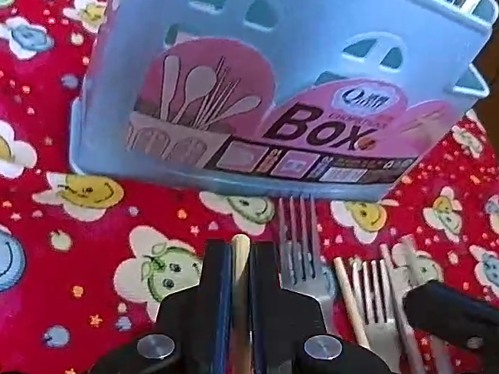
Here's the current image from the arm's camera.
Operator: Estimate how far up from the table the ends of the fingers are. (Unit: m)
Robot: 0.066
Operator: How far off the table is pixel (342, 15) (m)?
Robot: 0.112
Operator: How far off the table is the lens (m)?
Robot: 0.170
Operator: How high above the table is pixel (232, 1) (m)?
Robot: 0.103
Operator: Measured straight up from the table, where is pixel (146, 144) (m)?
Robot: 0.029
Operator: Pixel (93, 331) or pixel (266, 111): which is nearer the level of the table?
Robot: pixel (93, 331)
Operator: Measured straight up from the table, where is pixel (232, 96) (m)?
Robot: 0.066
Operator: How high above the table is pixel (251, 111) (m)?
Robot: 0.061
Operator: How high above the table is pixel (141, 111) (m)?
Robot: 0.047
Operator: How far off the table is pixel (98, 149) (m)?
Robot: 0.015
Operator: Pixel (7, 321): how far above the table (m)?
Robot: 0.000
